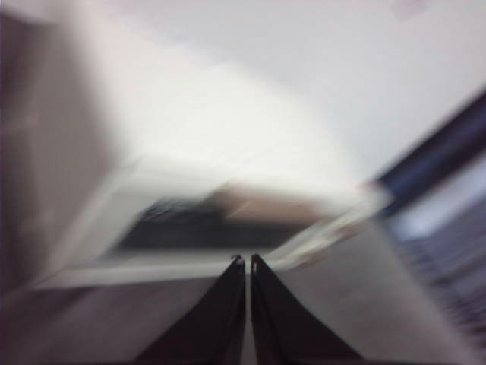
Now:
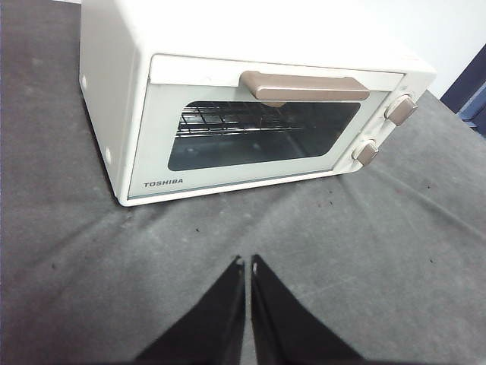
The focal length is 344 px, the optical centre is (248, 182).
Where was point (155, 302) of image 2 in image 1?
out of view
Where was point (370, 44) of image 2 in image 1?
[330, 168]
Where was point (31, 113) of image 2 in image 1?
out of view
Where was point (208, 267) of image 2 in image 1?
out of view
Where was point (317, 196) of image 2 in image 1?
hidden
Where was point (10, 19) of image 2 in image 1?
out of view
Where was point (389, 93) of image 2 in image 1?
[338, 215]
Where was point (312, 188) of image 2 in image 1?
hidden
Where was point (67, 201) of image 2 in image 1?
out of view
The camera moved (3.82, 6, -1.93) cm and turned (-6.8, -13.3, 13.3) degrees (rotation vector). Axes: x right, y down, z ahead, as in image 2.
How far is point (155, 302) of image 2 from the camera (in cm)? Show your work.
Match in image 1: out of view, so can't triangulate
Depth ≈ 32.2 cm
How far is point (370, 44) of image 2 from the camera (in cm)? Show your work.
Match in image 1: (330, 168)
Lens distortion: small
Without the rotation = (330, 168) rotated by (6.8, 13.3, -13.3) degrees = (411, 93)
Parallax in y = 93 - 44 = 49 px
Pixels from centre = 93 - 182 = -89 px
Depth = (focal length × move down - pixels from centre × move ahead) / parallax = (344 × 6 - (-89) × (-1.93)) / 49 = (2064 - 171.77) / 49 = 1892.23 / 49 = 38.6 cm
